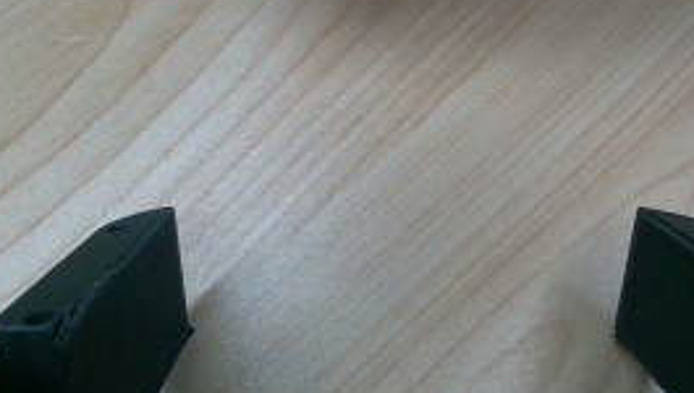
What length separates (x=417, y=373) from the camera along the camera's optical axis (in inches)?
3.85

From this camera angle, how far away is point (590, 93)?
0.418 ft

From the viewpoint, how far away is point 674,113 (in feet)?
0.408

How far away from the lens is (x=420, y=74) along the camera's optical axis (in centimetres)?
13.1

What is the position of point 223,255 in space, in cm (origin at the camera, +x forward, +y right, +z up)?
(11.0, -2.4, -1.2)

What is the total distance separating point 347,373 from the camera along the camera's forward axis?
3.87 inches

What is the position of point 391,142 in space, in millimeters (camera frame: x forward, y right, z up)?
(122, 9, 11)

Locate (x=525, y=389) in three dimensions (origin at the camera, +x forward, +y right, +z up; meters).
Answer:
(0.096, 0.031, -0.034)

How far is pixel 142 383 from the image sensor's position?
0.249 ft

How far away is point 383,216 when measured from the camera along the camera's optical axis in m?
0.113

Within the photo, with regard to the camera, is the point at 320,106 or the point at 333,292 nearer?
the point at 333,292

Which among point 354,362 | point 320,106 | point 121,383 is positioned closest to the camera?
point 121,383

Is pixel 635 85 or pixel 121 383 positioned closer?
pixel 121 383

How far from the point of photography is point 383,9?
141 millimetres

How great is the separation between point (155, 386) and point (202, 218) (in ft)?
0.133

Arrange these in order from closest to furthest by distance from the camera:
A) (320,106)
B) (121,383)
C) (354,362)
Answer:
(121,383) → (354,362) → (320,106)

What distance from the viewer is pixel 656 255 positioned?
8.1 centimetres

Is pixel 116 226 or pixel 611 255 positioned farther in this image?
pixel 611 255

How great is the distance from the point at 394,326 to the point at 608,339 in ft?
0.128

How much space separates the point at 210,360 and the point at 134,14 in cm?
8.8

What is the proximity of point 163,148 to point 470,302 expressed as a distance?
0.071 meters

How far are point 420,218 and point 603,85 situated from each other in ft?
0.179
